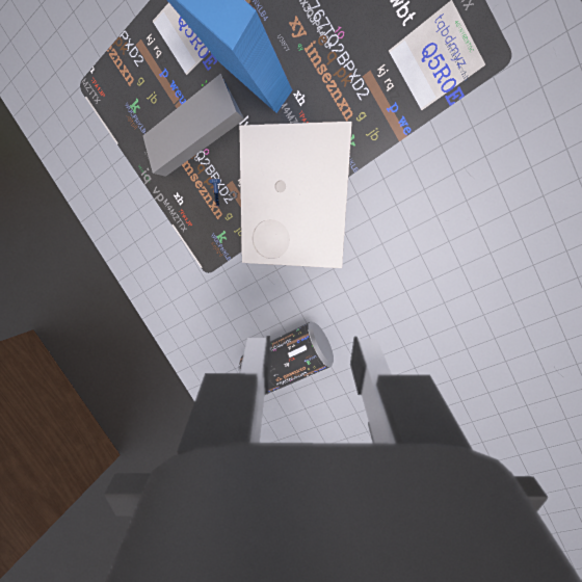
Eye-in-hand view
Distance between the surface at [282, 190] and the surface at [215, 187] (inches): 3.6 inches
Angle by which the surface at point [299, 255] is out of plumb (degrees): 90°
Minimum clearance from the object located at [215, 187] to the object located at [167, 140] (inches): 1.6 inches
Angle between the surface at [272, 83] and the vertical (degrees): 0°
